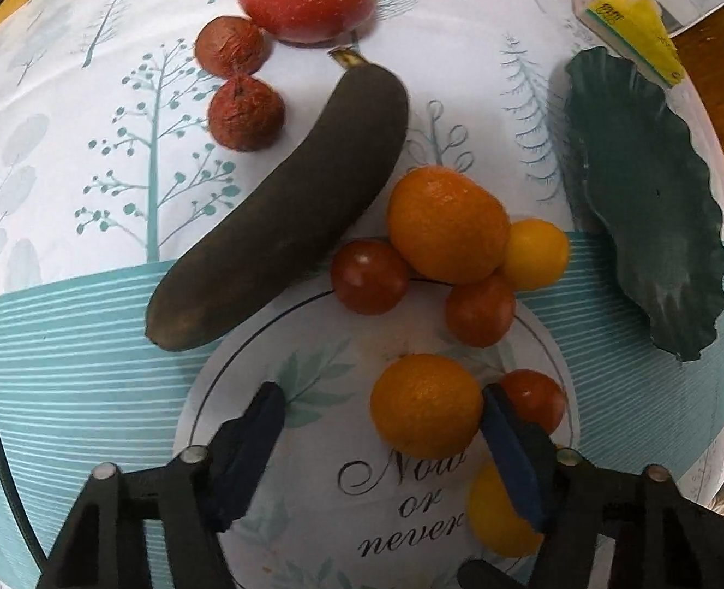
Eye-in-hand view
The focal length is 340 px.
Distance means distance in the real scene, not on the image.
Query: Determine the distance from the spot at pixel x=129, y=289 to the spot at pixel x=313, y=489.
Result: ~0.111 metres
Query: Do you think the spot at pixel x=539, y=51 or the spot at pixel x=313, y=489 is closer to the camera?
Result: The spot at pixel x=313, y=489
Query: From where this photo was taken, how far away is the spot at pixel x=365, y=418?
Result: ~0.127 metres
